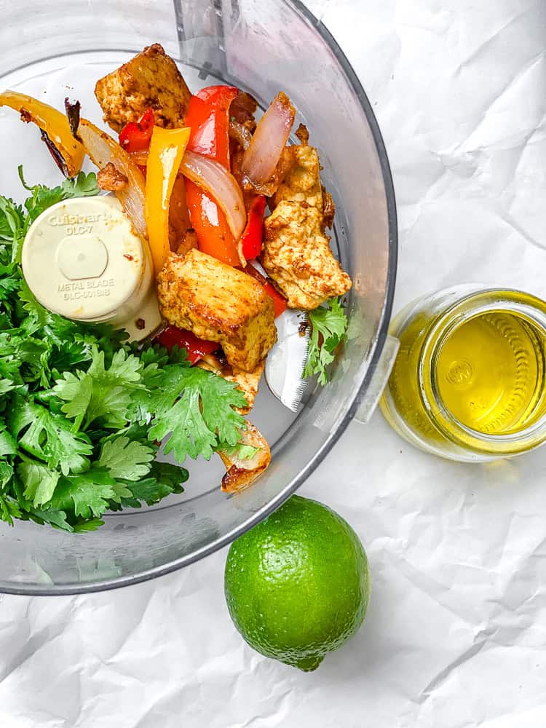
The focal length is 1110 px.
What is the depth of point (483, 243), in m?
0.437
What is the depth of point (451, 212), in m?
0.435
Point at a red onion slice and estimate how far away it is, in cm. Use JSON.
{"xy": [268, 140], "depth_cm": 39.4}
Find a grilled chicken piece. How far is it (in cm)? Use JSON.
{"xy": [303, 236], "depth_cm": 39.7}
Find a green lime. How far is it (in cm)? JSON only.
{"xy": [297, 583], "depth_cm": 39.5}
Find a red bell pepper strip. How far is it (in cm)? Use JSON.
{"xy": [218, 150], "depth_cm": 39.3}
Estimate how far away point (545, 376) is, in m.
0.403
